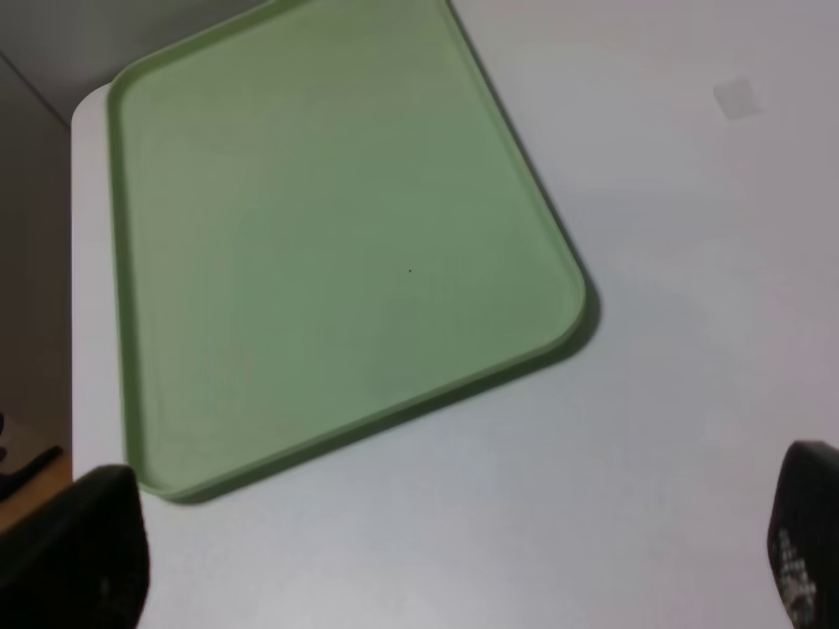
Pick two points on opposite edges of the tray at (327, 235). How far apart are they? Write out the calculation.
Physical size ≈ 26.6 cm
Opposite edges: (117, 299), (514, 141)
Size in pixels = sqrt((514 - 117)^2 + (299 - 141)^2) = 427 px
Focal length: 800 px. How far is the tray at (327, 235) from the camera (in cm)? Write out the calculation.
Depth = focal length * physical size / size in pixels = 800 * 26.6 / 427 = 49.8 cm
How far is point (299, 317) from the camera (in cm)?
46.0
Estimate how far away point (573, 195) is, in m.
0.451
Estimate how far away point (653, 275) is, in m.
0.409
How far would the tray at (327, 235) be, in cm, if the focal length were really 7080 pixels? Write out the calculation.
Depth = focal length * physical size / size in pixels = 7080 * 26.6 / 427 = 441.0 cm
